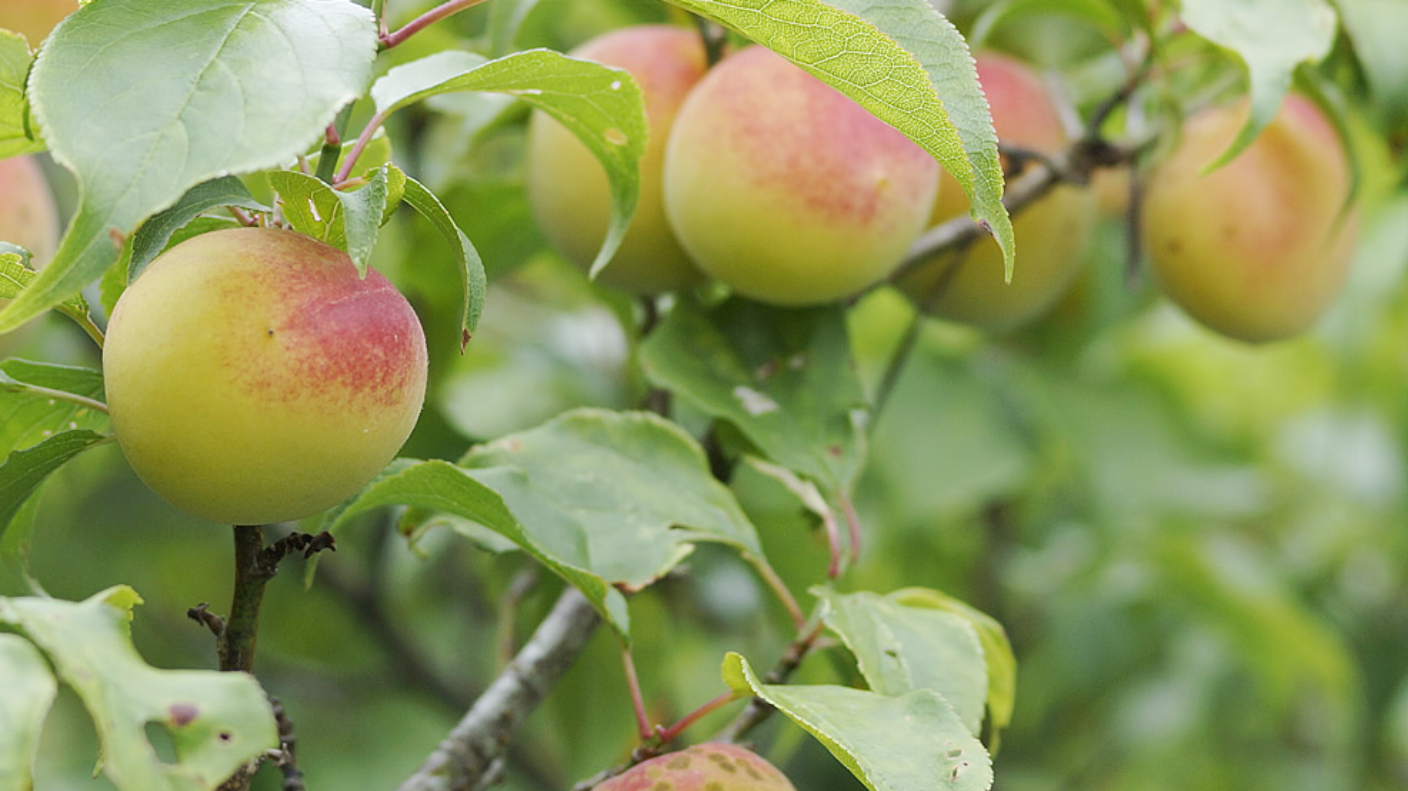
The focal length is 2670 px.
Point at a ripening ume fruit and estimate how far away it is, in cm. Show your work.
Pixel: (262, 373)
Opposite edges: (109, 377), (427, 373)
Size in pixels = sqrt((427 - 109)^2 + (377 - 373)^2) = 318 px
Physical size ≈ 3.9 cm
Depth = focal length * physical size / size in pixels = 2670 * 3.9 / 318 = 32.7 cm
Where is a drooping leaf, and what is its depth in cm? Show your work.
Pixel: (581, 500)
Opposite edges: (377, 481), (743, 514)
Size in pixels = sqrt((743 - 377)^2 + (514 - 481)^2) = 367 px
Physical size ≈ 5.3 cm
Depth = focal length * physical size / size in pixels = 2670 * 5.3 / 367 = 38.6 cm
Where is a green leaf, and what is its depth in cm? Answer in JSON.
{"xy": [823, 36], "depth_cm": 33.4}
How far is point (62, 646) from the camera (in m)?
0.288
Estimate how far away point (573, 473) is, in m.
0.393
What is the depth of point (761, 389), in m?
0.422
